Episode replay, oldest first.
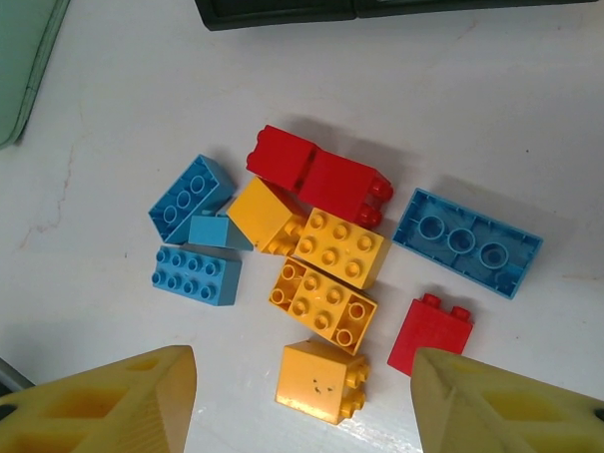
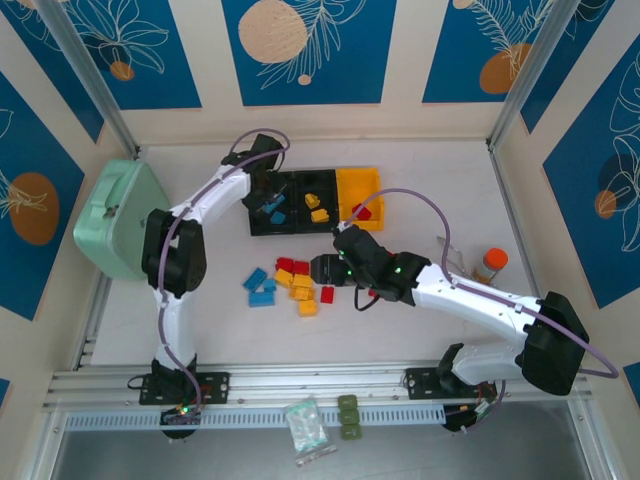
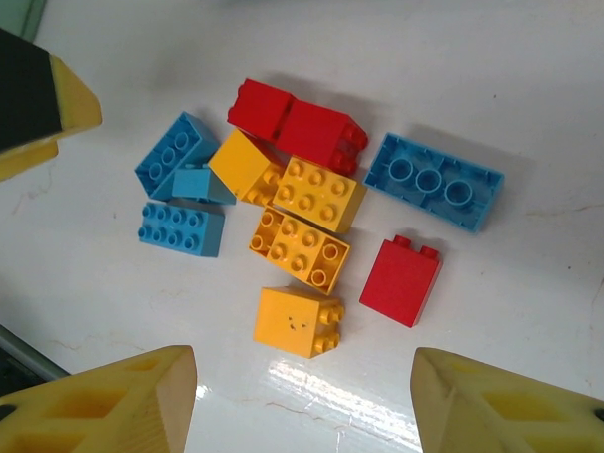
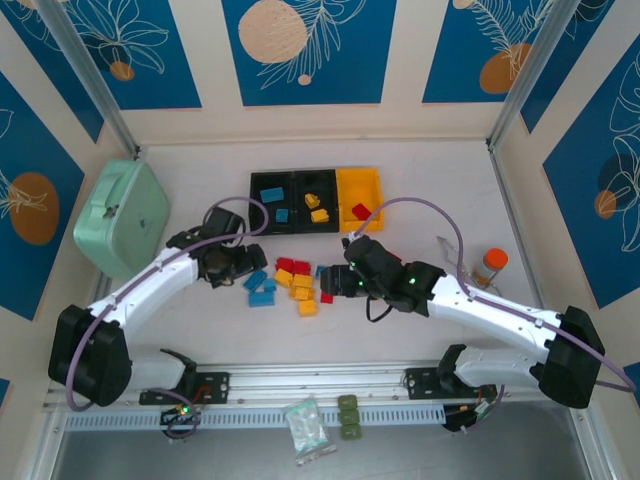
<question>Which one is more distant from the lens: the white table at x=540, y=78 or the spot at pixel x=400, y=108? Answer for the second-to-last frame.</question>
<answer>spot at pixel x=400, y=108</answer>
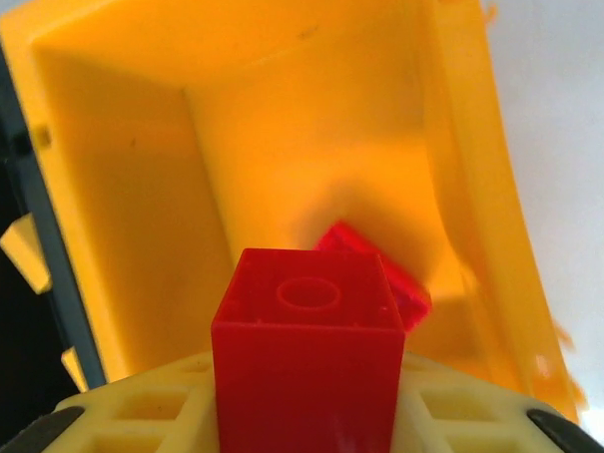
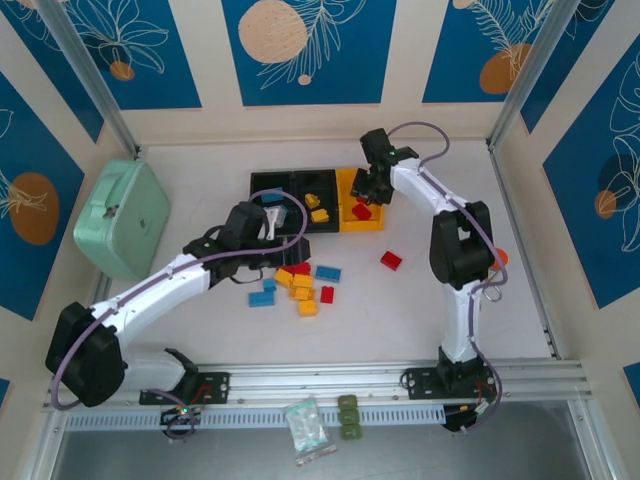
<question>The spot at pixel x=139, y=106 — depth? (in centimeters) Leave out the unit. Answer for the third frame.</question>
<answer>34.6</answer>
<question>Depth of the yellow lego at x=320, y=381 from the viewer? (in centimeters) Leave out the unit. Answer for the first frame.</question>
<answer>20.7</answer>
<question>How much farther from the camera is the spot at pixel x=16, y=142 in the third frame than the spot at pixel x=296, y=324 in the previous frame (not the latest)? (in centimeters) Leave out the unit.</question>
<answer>9.8</answer>
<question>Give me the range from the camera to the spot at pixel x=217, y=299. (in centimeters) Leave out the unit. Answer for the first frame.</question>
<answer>26.1</answer>
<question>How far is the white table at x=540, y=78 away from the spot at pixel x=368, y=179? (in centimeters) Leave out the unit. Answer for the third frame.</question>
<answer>10.2</answer>
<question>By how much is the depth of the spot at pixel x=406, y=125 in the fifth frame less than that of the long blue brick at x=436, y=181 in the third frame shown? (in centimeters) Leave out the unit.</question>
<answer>5.1</answer>
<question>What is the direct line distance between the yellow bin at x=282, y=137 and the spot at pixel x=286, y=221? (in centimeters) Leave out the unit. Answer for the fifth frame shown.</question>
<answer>3.6</answer>
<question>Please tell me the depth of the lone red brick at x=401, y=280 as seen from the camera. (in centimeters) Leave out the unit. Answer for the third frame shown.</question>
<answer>20.9</answer>
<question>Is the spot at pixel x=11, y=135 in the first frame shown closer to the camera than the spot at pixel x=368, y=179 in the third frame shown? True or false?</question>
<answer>false</answer>
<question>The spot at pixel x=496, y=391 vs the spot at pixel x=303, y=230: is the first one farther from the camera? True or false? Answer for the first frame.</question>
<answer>false</answer>
